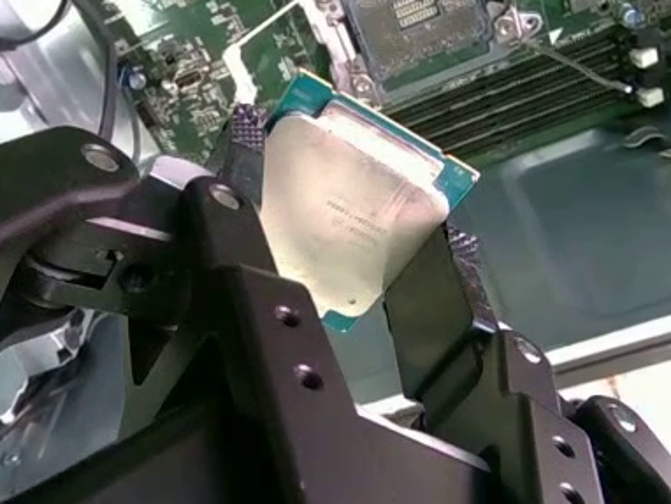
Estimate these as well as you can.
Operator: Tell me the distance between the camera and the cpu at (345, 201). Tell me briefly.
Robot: Roughly 0.145 metres.
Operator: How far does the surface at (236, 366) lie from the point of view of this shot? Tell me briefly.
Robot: 0.080 metres from the camera.
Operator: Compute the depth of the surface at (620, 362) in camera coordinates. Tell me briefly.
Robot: It's roughly 0.242 metres from the lens.
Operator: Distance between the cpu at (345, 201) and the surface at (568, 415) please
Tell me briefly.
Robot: Around 0.059 metres, point to point.
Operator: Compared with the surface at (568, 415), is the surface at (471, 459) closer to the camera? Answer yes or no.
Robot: Yes.
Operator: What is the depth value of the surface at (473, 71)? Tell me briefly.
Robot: Its depth is about 0.338 metres.
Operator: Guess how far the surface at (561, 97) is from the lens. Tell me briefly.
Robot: Close to 0.346 metres.
